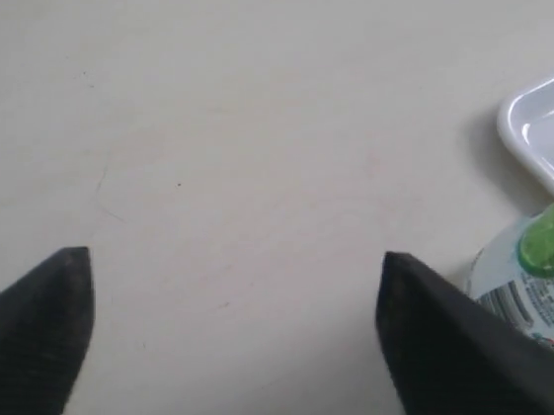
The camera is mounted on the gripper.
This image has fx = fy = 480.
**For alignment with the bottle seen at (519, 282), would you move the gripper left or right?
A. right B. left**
A

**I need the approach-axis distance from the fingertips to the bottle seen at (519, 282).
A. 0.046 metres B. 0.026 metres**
A

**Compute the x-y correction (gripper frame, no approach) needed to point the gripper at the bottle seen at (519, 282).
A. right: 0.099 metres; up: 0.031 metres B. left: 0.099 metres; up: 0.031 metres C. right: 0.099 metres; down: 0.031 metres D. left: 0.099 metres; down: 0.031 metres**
C

